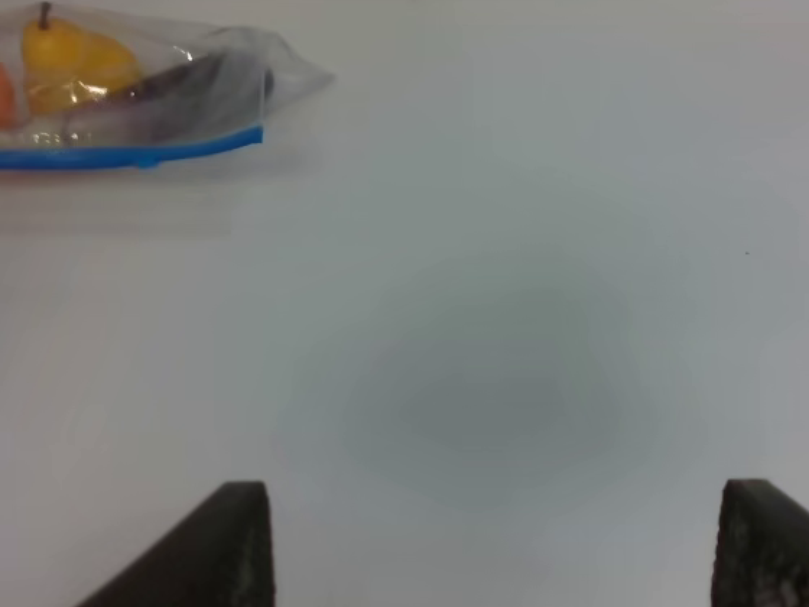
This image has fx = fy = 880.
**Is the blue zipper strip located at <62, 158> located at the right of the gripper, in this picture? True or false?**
False.

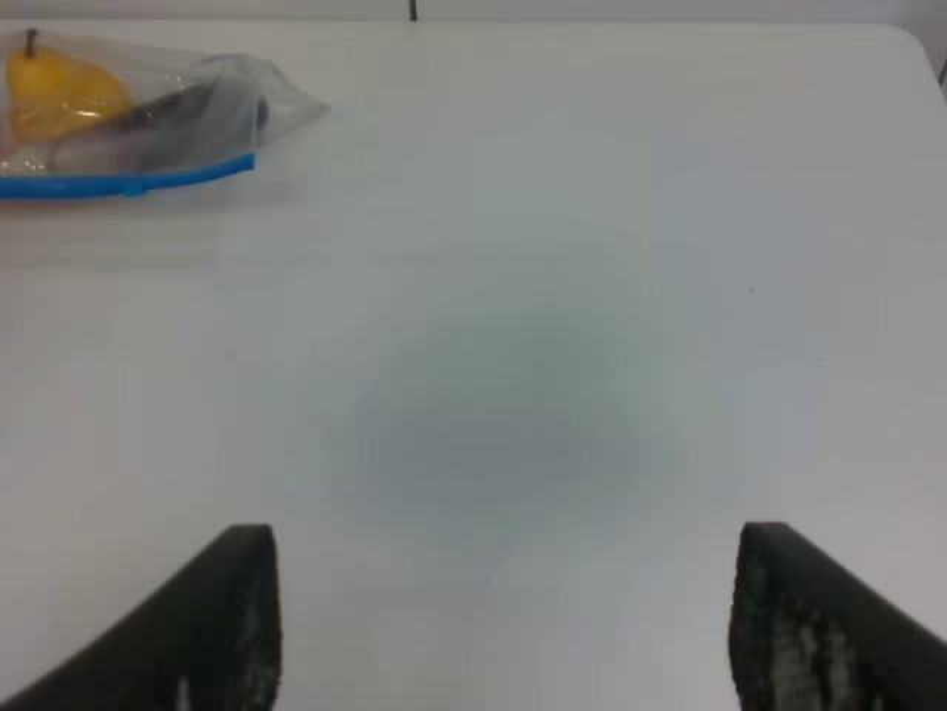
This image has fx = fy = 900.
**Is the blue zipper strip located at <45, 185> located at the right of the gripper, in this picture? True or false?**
False.

